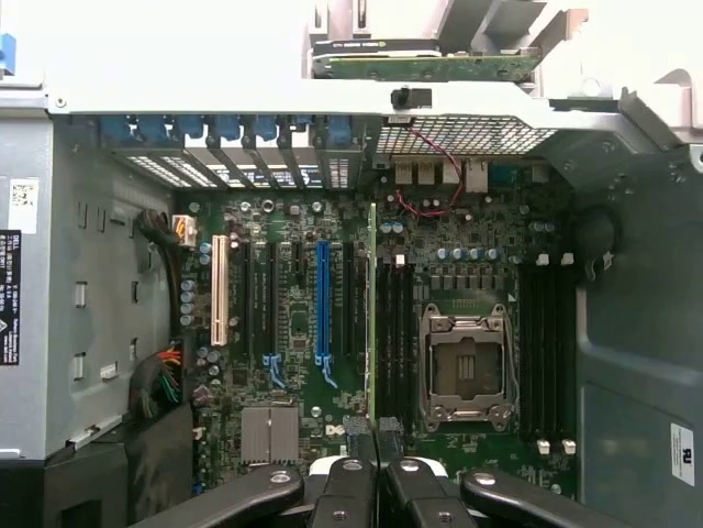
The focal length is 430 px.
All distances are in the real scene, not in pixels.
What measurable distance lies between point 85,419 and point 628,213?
1.179 feet

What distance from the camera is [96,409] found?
0.244 metres

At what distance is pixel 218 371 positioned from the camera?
1.140ft

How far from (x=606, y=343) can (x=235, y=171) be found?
295mm

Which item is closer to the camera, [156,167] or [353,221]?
[156,167]

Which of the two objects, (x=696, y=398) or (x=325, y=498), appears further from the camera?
(x=696, y=398)

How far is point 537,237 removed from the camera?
0.356 meters

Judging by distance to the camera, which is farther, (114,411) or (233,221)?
(233,221)

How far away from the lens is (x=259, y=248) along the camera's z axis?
35.3 cm

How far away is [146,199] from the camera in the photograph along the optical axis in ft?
1.007

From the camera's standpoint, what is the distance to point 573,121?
22.4 cm

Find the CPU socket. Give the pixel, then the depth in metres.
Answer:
(466, 367), 0.349 metres

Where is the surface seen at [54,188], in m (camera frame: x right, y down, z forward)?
(-0.145, -0.039, 0.209)

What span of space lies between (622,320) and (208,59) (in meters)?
0.390

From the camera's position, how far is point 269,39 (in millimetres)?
377

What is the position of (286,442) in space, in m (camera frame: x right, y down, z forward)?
(-0.051, 0.137, 0.340)

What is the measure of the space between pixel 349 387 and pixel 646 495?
209 mm

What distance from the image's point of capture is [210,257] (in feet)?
1.143
